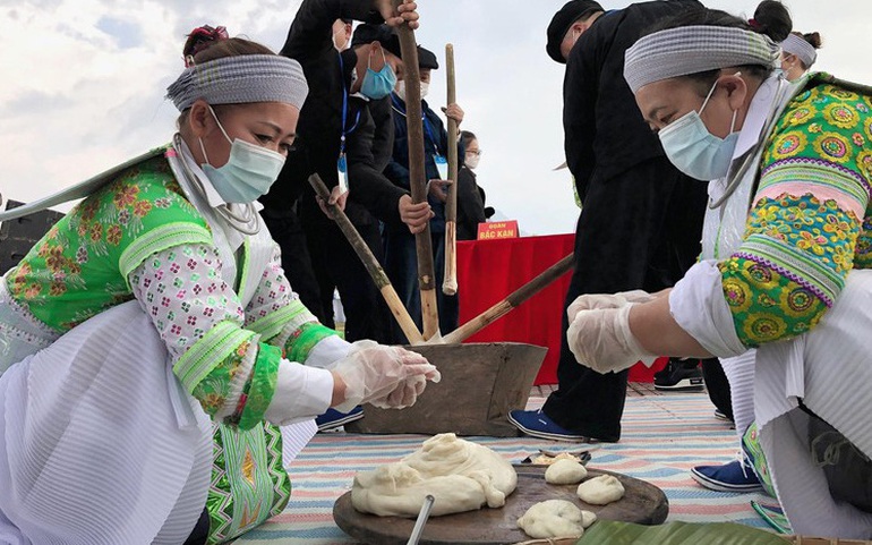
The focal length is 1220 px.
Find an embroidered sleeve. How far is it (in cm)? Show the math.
Position in the image: (802, 218)
Opposite edges: (759, 345), (843, 91)
Apparent size = sqrt((843 - 759)**2 + (345 - 91)**2) = 268 px
True size ~ 40.9 cm
Depth = focal length * true size / apparent size = 1220 * 40.9 / 268 = 186.2 cm
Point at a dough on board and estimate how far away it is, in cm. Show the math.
Position in the image: (436, 478)
Opposite edges: (351, 493), (513, 469)
Apparent size = sqrt((513 - 351)**2 + (493 - 469)**2) = 164 px
True size ~ 28.7 cm
Depth = focal length * true size / apparent size = 1220 * 28.7 / 164 = 213.5 cm
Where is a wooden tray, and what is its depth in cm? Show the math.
Position in the image: (463, 392)
Opposite edges: (345, 431), (543, 358)
Apparent size = sqrt((543 - 345)**2 + (431 - 358)**2) = 211 px
True size ~ 55.1 cm
Depth = focal length * true size / apparent size = 1220 * 55.1 / 211 = 318.6 cm
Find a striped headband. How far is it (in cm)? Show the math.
Position in the image: (694, 52)
Opposite edges: (624, 61), (776, 43)
Apparent size = sqrt((776 - 624)**2 + (61 - 43)**2) = 153 px
True size ~ 25.9 cm
Depth = focal length * true size / apparent size = 1220 * 25.9 / 153 = 206.5 cm
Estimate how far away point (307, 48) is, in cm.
329.3
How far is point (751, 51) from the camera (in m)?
2.06
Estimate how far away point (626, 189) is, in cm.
291.0
